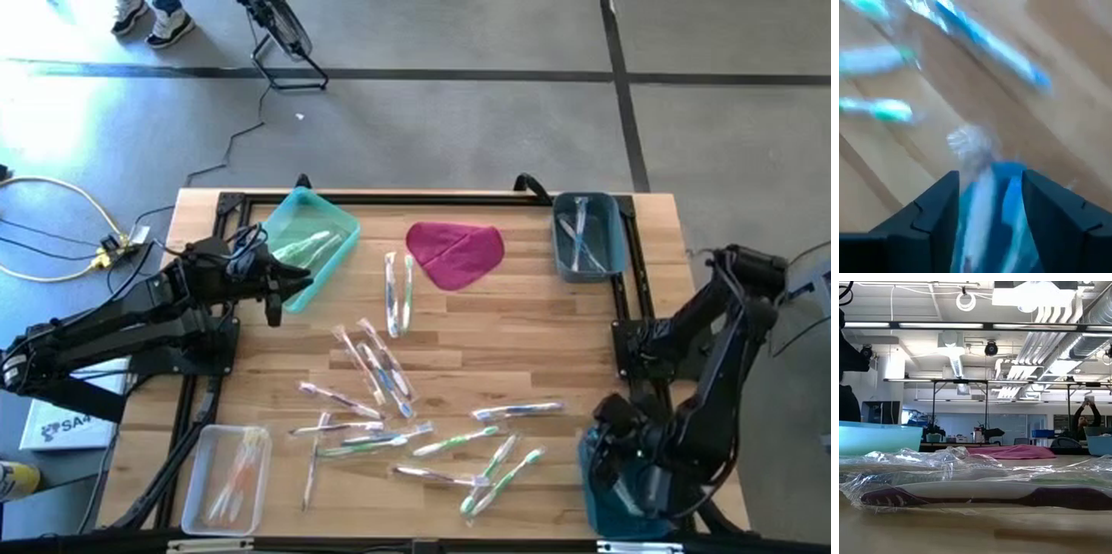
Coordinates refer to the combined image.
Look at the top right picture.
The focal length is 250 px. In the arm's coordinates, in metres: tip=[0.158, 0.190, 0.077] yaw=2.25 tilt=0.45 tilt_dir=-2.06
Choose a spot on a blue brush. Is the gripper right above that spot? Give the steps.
Blue brush: pixel (991, 199)
Where the gripper would land: (1005, 164)
Error right in the image ≈ -0.011 m
Error up in the image ≈ -0.026 m
Image right, in the arm's axes = (cos(yaw), sin(yaw)) = (cos(2.25), sin(2.25)) = (-0.628, 0.778)
Image up, in the arm's axes = (-sin(yaw), cos(yaw)) = (-0.778, -0.628)
Move = error right × image right + error up × image up = -0.011 × (-0.628, 0.778) + (-0.026) × (-0.778, -0.628) = (0.027, 0.008) m
Target = tip + move = (0.158, 0.190) + (0.027, 0.008) = (0.185, 0.198) m
Length of the move = √(0.027² + 0.008²) = 0.028 m
Lined up (within 0.02 m)? 0.028 ≥ 0.02, so no
